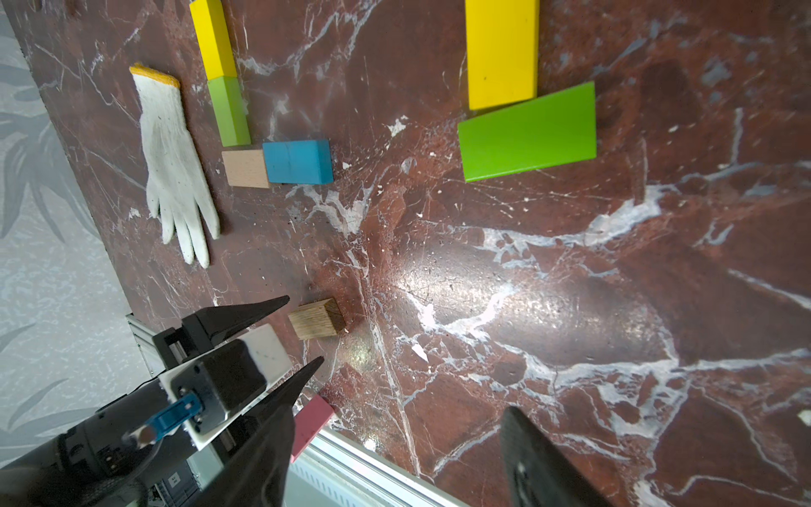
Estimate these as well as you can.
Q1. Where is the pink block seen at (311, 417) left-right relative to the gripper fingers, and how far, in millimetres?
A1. left 96

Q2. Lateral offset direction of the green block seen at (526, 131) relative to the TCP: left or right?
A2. right

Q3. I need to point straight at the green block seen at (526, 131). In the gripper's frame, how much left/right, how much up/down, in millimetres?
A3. right 61; up 76

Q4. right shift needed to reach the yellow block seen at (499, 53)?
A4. Yes

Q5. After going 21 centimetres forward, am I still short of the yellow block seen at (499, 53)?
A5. No

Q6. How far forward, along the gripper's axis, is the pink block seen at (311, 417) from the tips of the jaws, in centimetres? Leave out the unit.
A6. 14.6

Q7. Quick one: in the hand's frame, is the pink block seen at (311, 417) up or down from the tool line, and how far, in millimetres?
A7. down 205

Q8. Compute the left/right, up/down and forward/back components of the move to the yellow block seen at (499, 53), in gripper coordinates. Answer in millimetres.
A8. right 47; up 107; forward 95

